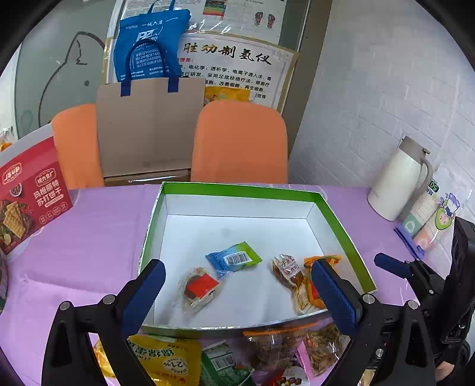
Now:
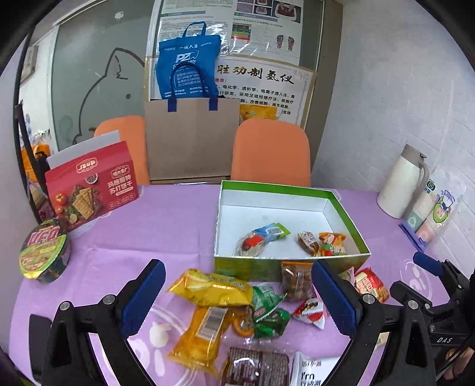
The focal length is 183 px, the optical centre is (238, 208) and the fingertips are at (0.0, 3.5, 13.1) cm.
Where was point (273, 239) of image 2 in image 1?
[236, 269]
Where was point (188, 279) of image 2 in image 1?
[100, 357]
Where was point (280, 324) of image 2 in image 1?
out of view
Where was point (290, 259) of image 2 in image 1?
[257, 326]
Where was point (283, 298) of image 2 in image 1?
[248, 375]
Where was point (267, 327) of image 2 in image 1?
out of view
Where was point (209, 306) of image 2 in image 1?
out of view
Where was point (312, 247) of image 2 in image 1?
[294, 282]
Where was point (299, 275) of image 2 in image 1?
[273, 346]
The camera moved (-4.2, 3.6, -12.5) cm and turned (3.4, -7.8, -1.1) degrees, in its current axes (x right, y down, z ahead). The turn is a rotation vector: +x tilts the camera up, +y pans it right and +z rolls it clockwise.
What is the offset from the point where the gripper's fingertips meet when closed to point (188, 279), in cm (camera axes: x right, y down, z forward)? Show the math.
In image 1: (100, 357)
Lens distortion: too large to triangulate
Depth ≈ 20.9 cm
Right of the camera ≈ -6.2 cm
Down from the camera ≈ 8.7 cm
Offset = (right, down, depth) - fingertips = (-6.2, 8.7, 20.9) - (0.0, 3.5, 13.1) = (-6.2, 5.2, 7.8) cm
Would closing now pinch that exact spot? no
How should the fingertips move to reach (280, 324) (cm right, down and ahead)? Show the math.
In image 1: out of view, so can't triangulate
Depth ≈ 20.1 cm
Right of the camera ≈ 5.4 cm
Down from the camera ≈ 15.2 cm
Offset = (right, down, depth) - fingertips = (5.4, 15.2, 20.1) - (0.0, 3.5, 13.1) = (5.4, 11.7, 7.0) cm
Would closing now pinch that exact spot? no
